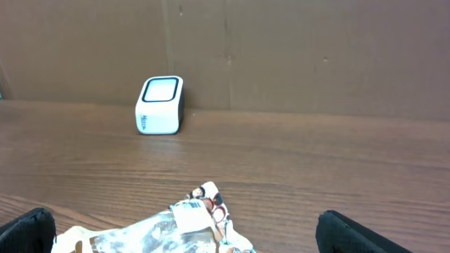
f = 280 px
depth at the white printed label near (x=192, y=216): 30.9 cm
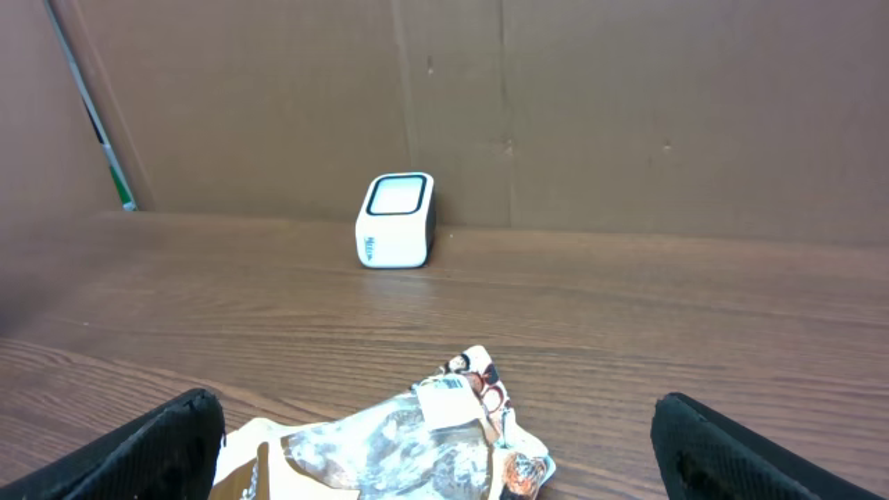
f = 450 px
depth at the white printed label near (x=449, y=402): 30.9 cm
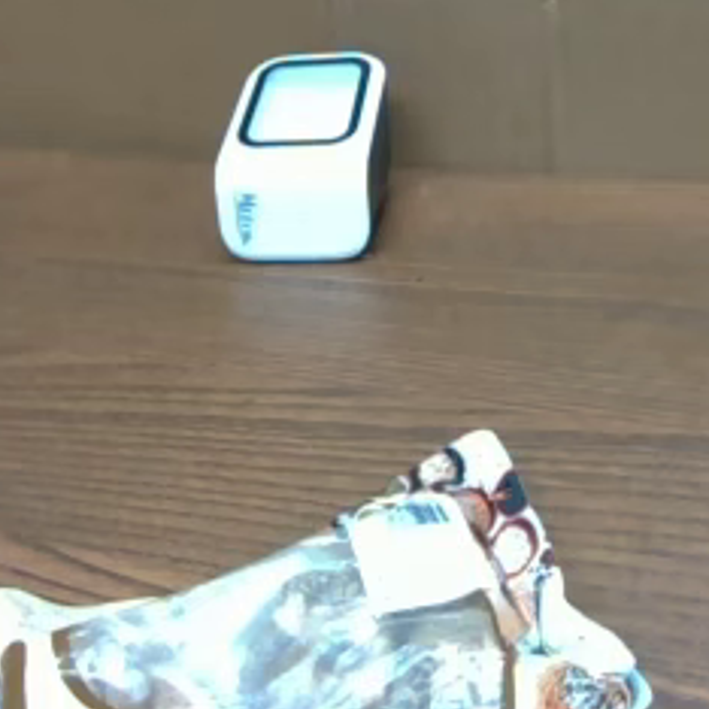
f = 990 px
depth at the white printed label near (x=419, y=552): 30.9 cm
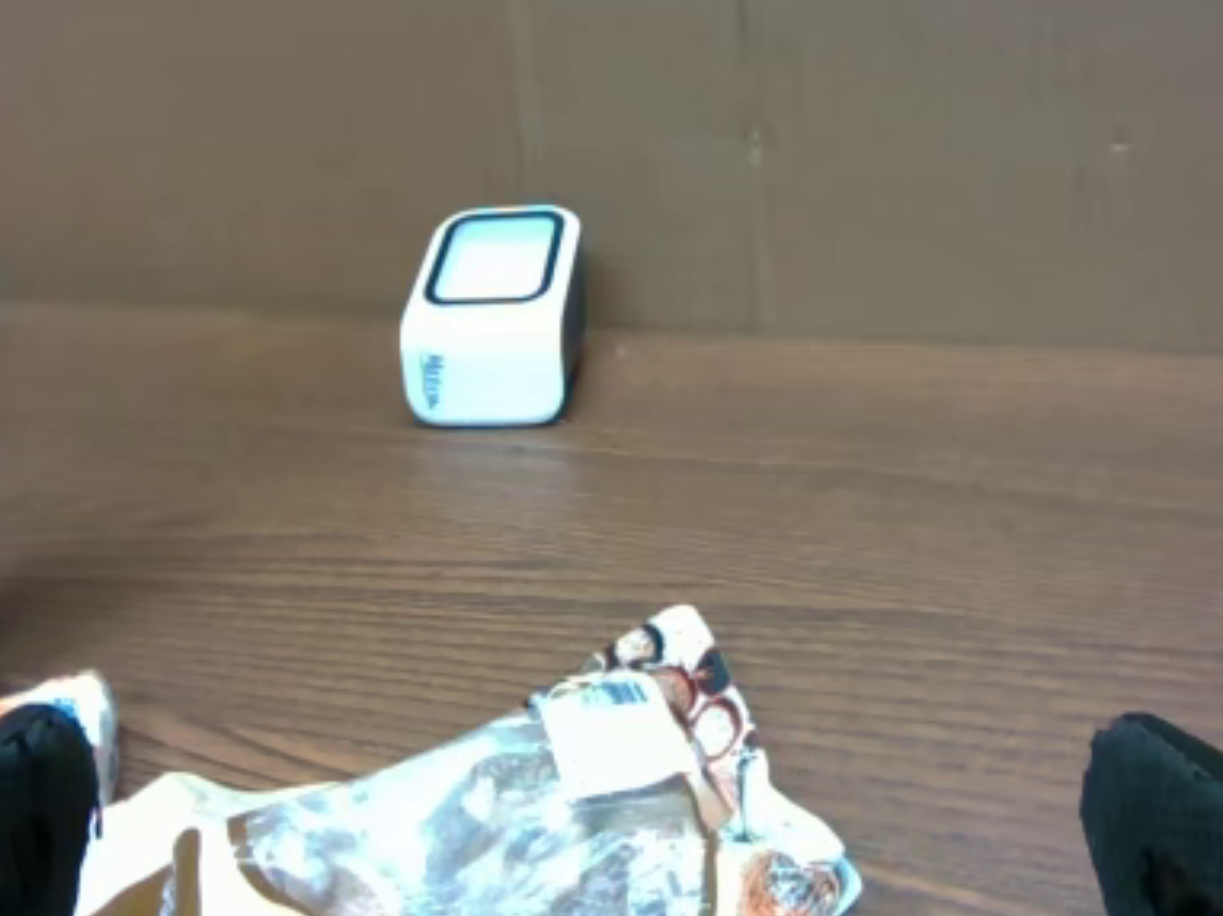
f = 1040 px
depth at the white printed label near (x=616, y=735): 30.9 cm
